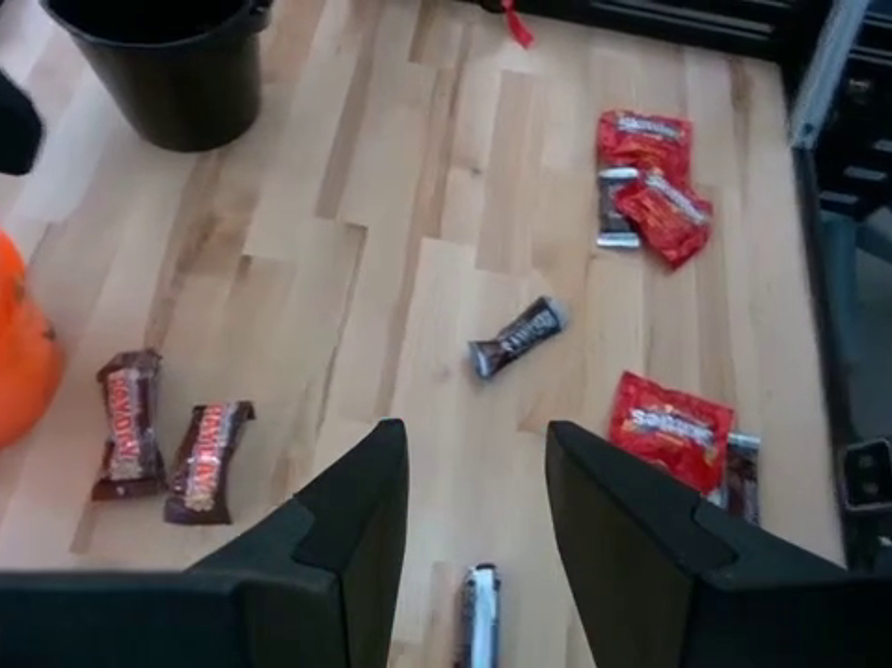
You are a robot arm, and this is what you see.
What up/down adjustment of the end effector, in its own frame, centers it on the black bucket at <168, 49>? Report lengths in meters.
Up 0.100 meters
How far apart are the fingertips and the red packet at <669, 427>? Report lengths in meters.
About 0.345 meters
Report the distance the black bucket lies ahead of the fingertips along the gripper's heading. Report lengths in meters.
About 0.323 meters
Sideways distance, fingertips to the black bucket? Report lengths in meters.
Left 0.174 meters
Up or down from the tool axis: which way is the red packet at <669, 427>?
Down
